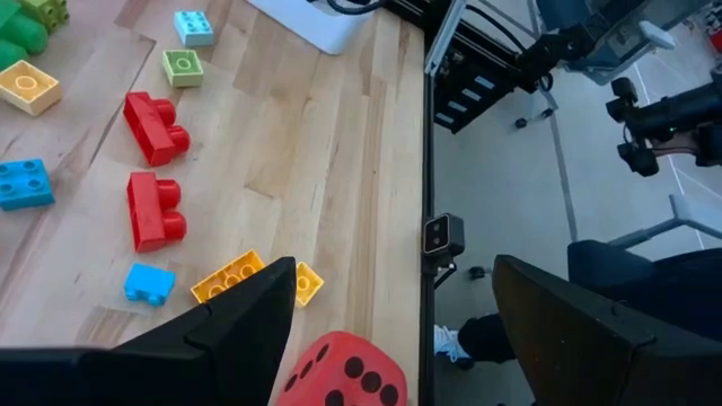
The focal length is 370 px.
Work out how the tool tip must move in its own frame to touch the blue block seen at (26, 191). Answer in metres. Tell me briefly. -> It's 0.270 m left, 0.028 m down and 0.168 m forward.
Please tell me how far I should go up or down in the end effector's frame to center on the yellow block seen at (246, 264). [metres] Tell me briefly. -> The gripper should go 0.110 m down.
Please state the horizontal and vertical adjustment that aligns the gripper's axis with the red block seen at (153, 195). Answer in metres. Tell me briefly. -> Shift 0.190 m left and 0.042 m down.
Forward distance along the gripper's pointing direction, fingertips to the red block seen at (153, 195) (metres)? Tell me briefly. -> 0.198 m from the fingertips.
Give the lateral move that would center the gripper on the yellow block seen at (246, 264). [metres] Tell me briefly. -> Close to 0.119 m left.
